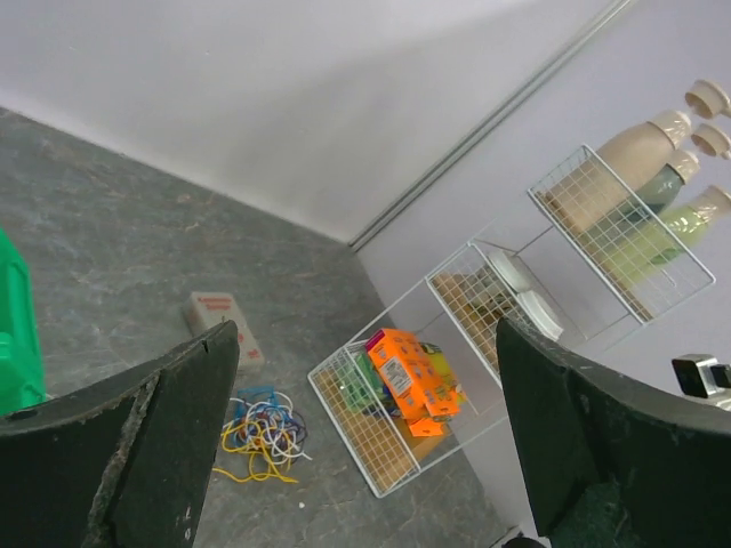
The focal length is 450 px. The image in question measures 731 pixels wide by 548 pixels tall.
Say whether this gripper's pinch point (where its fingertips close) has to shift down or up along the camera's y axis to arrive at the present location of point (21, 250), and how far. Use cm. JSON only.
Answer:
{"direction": "up", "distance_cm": 4.4}

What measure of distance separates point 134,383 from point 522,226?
917 millimetres

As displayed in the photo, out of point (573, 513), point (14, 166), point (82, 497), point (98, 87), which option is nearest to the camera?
point (82, 497)

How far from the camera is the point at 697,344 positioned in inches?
28.80

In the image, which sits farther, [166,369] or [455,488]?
[455,488]

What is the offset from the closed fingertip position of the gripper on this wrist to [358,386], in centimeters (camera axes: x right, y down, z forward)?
(-1.8, 13.7, 47.9)

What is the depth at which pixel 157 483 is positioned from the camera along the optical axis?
0.093 meters

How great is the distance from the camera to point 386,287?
3.559ft

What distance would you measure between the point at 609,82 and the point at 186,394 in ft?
3.385

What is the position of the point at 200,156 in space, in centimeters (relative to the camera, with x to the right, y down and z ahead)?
(-29.9, -20.5, 77.4)

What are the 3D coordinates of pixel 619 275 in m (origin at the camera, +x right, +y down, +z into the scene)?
(0.271, 0.001, 0.488)

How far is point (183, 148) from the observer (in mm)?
747

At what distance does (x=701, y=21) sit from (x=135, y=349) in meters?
1.076

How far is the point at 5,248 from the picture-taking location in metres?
0.371

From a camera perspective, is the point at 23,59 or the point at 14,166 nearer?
the point at 14,166

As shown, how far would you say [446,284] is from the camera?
1.914 ft

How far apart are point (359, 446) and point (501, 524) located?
0.380 meters

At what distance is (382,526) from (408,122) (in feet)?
2.423

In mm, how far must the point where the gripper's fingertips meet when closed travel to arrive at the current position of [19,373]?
305

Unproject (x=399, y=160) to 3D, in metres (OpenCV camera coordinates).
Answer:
(0.060, -0.259, 1.010)

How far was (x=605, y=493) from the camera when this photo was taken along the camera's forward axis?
0.081 meters

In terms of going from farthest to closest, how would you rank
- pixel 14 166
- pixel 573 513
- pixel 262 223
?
pixel 262 223 > pixel 14 166 > pixel 573 513

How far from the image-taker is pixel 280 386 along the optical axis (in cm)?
60.7

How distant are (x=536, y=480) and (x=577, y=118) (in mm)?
965

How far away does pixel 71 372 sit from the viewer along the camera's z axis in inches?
16.10

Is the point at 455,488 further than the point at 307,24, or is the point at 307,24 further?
the point at 455,488

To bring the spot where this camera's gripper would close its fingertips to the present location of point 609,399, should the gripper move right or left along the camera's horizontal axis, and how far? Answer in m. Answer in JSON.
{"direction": "right", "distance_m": 0.046}
